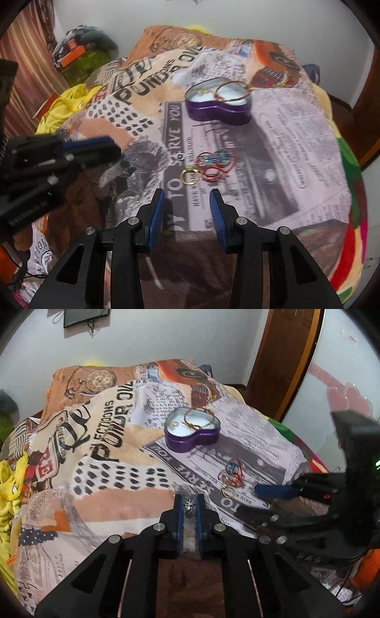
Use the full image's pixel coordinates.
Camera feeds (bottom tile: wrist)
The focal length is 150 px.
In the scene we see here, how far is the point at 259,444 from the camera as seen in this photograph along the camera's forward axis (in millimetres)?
266

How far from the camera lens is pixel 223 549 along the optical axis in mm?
65

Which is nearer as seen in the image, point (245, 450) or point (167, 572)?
point (167, 572)

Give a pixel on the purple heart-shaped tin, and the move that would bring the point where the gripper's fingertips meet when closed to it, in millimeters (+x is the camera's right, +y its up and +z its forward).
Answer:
(193, 432), offset (4, 81, 97)

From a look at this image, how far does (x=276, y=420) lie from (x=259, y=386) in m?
0.980

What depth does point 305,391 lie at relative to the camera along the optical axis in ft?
2.605

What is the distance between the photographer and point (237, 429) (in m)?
0.299

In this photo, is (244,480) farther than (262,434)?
No

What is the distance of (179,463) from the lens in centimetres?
22.4

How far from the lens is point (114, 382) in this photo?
0.435 meters

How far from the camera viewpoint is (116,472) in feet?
0.536

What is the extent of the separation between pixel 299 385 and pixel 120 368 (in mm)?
1303

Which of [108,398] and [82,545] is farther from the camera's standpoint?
[108,398]

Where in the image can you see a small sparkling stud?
[189, 505]

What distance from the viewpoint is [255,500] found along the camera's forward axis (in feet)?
0.582

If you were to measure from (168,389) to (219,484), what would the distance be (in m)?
0.284

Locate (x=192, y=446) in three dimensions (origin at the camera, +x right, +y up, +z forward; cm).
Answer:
(0.4, 2.7, 24.6)

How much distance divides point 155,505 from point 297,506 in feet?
0.663

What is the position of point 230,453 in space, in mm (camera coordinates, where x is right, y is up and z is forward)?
(67, 15, 242)
